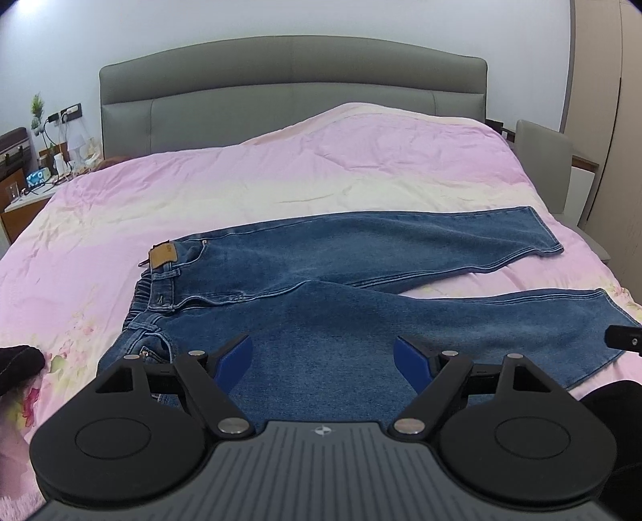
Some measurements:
How far does the camera sit from the grey headboard seen at (289, 92)? I need it in metres. 1.097 m
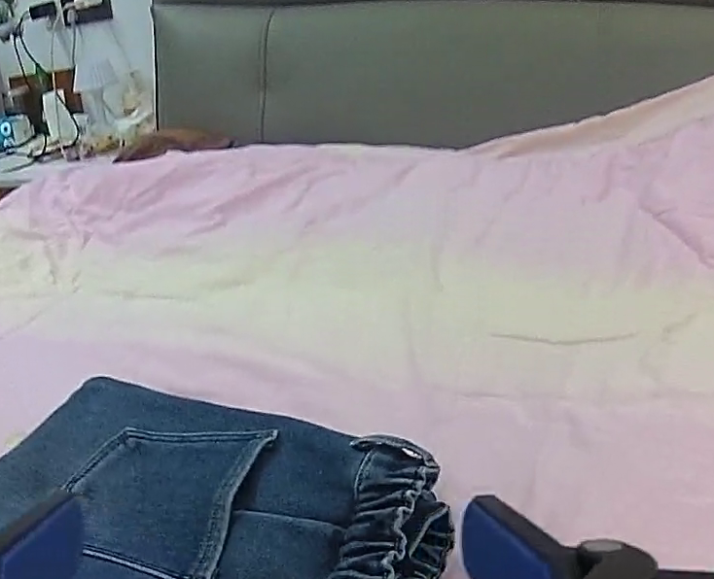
How far does the camera sit from the point at (271, 202)? I need it in metres. 0.940 m
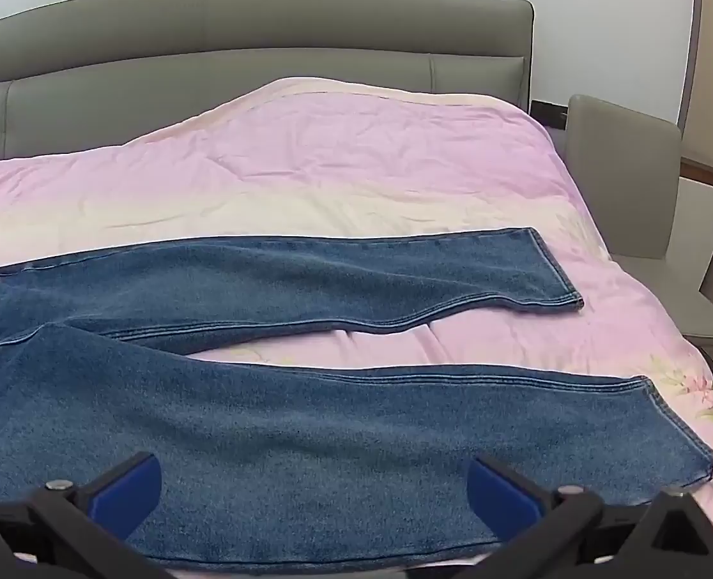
How far does the camera sit from the point at (310, 10)? I need it in metres. 1.224 m
